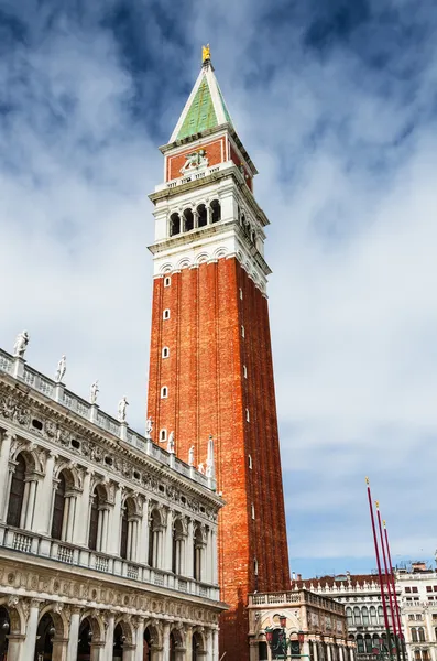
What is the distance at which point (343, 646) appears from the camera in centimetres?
4919

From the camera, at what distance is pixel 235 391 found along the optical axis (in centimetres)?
5009

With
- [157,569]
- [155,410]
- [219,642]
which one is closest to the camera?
[157,569]

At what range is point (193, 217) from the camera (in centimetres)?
6034

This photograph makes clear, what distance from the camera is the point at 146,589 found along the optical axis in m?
29.9

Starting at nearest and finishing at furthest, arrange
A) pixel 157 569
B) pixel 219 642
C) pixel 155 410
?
pixel 157 569, pixel 219 642, pixel 155 410

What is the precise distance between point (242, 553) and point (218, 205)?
30.9m

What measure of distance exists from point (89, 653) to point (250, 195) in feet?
145

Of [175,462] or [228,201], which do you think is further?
[228,201]

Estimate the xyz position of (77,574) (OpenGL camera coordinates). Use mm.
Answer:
(-5393, -9332, -25047)

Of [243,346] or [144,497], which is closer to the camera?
[144,497]

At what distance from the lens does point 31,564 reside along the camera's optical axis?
74.7 ft

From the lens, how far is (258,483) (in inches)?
1917

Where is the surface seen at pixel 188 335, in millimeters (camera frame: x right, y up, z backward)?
(-2498, -416, -55000)

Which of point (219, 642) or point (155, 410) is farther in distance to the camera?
point (155, 410)

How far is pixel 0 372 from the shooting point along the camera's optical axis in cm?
2327

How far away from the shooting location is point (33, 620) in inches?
896

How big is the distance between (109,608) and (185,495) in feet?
33.5

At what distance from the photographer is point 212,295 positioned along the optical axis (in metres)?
55.5

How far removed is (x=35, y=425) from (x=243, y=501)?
23.3 m

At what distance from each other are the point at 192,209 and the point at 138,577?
37.5m

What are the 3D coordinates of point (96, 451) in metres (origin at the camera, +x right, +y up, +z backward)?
(-5.38, -5.31, -28.81)

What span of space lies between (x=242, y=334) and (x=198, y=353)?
3938 mm
